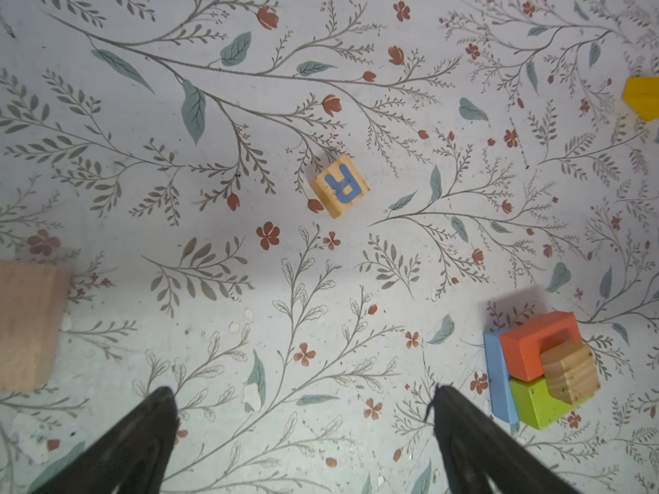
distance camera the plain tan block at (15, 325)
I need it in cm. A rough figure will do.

About 13 centimetres.

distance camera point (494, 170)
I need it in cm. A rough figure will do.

About 26 centimetres.

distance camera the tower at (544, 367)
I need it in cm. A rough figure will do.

About 21 centimetres.

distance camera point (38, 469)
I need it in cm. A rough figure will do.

About 14 centimetres.

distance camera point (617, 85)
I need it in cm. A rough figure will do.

About 32 centimetres.

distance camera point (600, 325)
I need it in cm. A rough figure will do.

About 28 centimetres.

